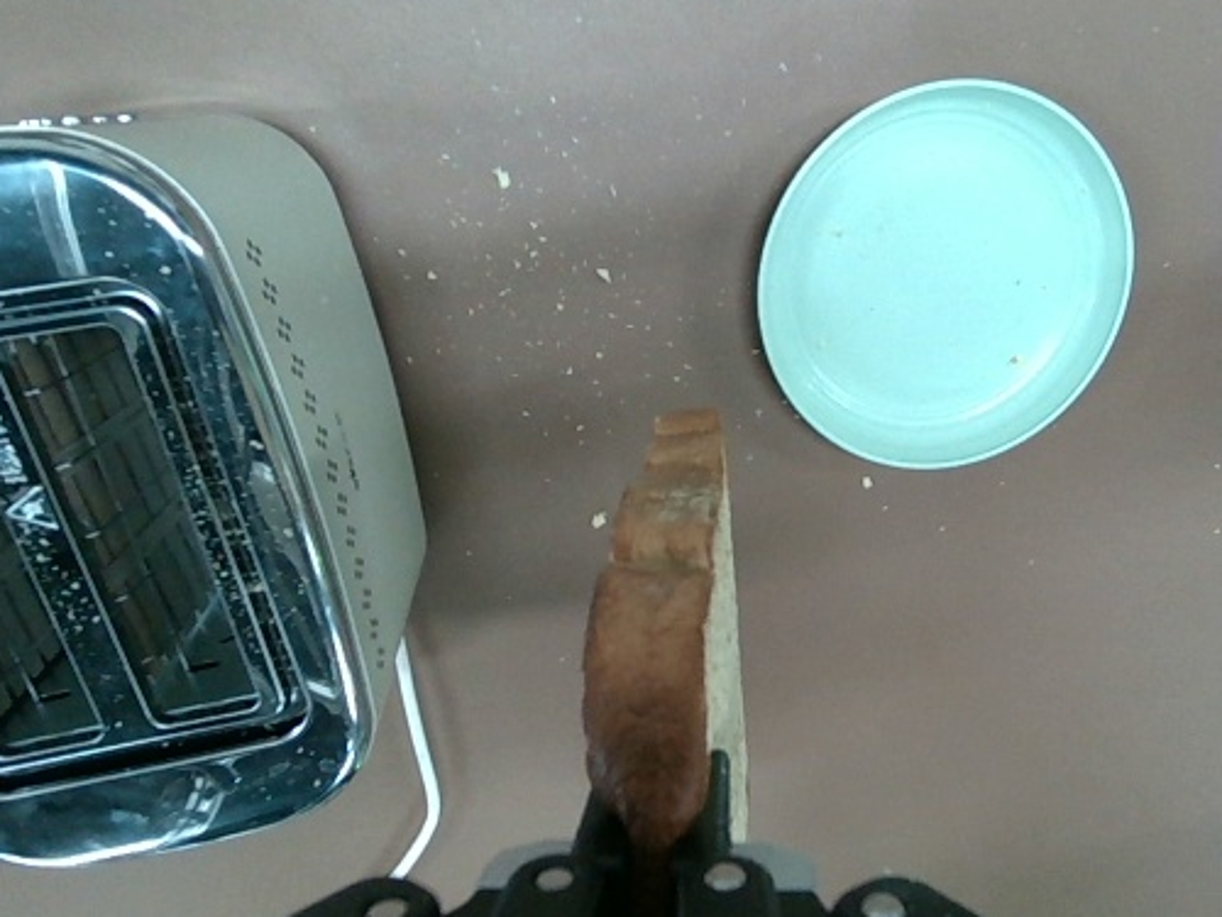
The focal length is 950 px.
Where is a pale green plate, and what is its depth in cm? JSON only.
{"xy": [947, 277], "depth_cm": 49.5}
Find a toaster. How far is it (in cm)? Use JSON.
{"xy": [142, 470], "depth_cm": 33.7}
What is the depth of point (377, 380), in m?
0.429
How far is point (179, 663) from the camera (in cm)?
33.5
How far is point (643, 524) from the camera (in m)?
0.156
